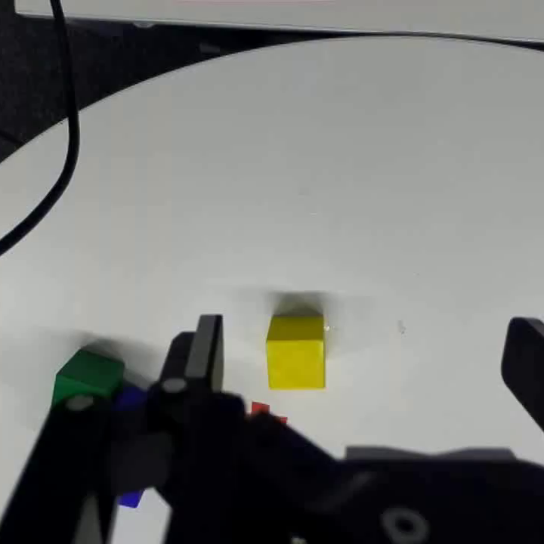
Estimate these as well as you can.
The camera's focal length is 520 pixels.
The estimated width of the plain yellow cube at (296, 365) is 1.9 inches.
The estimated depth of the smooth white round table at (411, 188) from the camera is 17.1 inches.
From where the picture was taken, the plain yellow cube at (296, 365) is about 17.6 inches away.
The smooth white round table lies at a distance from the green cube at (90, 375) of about 13.4 inches.
